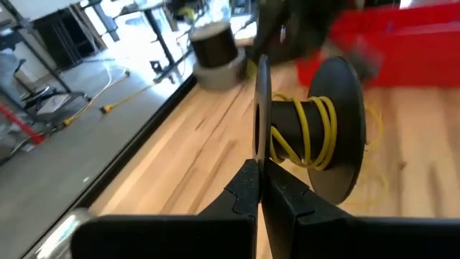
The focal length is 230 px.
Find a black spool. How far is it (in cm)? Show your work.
Pixel: (211, 37)
Edge pixels: (207, 25), (221, 66)
Size in pixels = sqrt((221 - 207)^2 + (66 - 25)^2) = 43 px
Actual size ≈ 9.8 cm
Distance from the camera = focal length * actual size / size in pixels = 230 * 9.8 / 43 = 52.4 cm
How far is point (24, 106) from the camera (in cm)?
272.8
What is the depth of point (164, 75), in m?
2.718
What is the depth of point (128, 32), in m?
3.621
